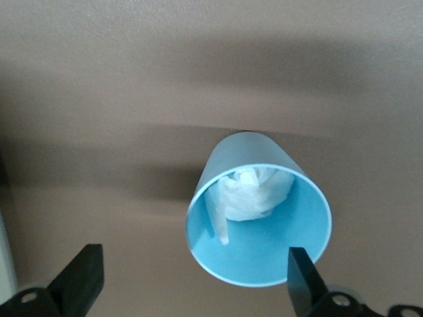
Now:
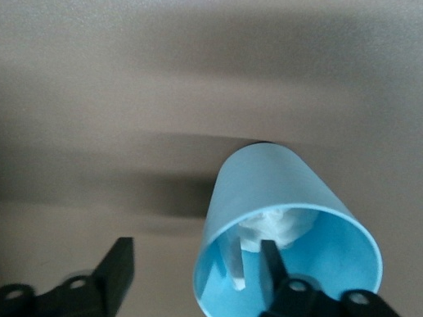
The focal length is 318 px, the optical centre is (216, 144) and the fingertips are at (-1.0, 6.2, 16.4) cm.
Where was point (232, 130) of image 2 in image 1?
[222, 122]
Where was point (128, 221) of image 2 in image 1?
[134, 203]
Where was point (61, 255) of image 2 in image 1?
[77, 233]
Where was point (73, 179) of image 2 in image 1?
[88, 165]
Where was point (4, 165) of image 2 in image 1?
[31, 153]
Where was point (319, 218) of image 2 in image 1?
[291, 191]
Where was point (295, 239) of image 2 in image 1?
[272, 207]
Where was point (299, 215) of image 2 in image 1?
[274, 188]
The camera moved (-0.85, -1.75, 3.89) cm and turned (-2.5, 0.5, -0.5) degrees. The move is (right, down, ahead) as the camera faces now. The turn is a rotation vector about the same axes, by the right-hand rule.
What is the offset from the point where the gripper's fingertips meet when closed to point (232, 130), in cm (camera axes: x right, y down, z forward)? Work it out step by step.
Match in image 1: (222, 122)
Lens distortion: small
Without the rotation = (222, 122) rotated by (2.5, -0.5, 0.5) degrees = (219, 108)
Shift in y = 108 − 130 = -22 px
Pixels from centre = 108 − 144 = -36 px
Depth = (focal length × move down − pixels from centre × move ahead) / shift = (318 × (-1.75) − (-36) × 3.89) / (-22) = (-556.5 − (-140.04)) / (-22) = -416.46 / (-22) = 18.9 cm
Right of the camera = (x − centre x) × depth / focal length = (232 − 216) × 18.9 / 318 = 1.0 cm
Down from the camera = (y − centre y) × depth / focal length = (130 − 144) × 18.9 / 318 = -0.8 cm
From the fingertips = (right, down, depth) − fingertips = (1.0, -0.8, 18.9) − (-1.0, 6.2, 16.4) = (2.0, -7.0, 2.5) cm
Between the fingers? no
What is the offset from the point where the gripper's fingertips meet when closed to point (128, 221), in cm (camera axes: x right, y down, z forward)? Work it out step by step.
Match in image 1: (134, 203)
Lens distortion: small
Without the rotation = (134, 203) rotated by (2.5, -0.5, 0.5) degrees = (131, 188)
Shift in y = 188 − 221 = -33 px
Pixels from centre = 188 − 144 = 44 px
Depth = (focal length × move down − pixels from centre × move ahead) / shift = (318 × (-1.75) − 44 × 3.89) / (-33) = (-556.5 − 171.16) / (-33) = -727.66 / (-33) = 22.1 cm
Right of the camera = (x − centre x) × depth / focal length = (128 − 216) × 22.1 / 318 = -6.1 cm
Down from the camera = (y − centre y) × depth / focal length = (221 − 144) × 22.1 / 318 = 5.4 cm
From the fingertips = (right, down, depth) − fingertips = (-6.1, 5.4, 22.1) − (-1.0, 6.2, 16.4) = (-5.1, -0.8, 5.7) cm
Between the fingers? no
